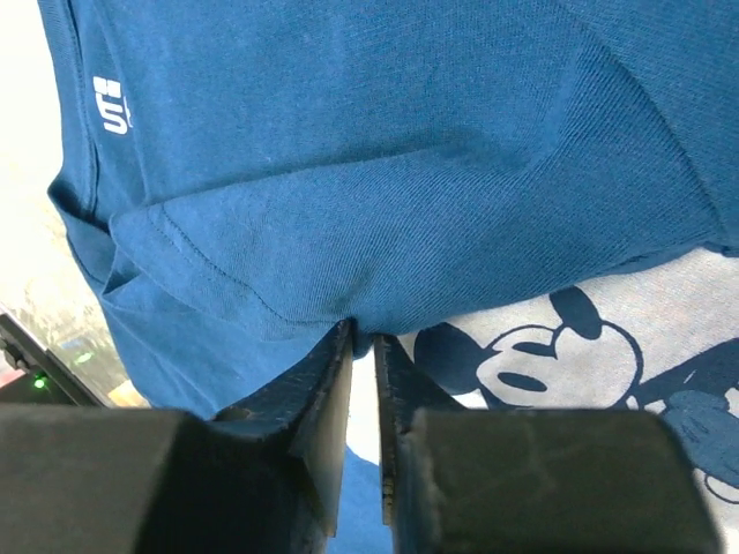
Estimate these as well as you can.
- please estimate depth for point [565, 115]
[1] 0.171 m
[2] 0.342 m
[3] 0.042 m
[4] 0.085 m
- [4] 0.085 m
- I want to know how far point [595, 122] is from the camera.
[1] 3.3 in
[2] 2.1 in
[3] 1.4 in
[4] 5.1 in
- [1] 3.3 in
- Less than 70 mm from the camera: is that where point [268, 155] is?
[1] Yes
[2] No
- [2] No
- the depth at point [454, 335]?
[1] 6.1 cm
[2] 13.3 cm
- [2] 13.3 cm
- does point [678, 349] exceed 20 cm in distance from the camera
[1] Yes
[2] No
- [2] No
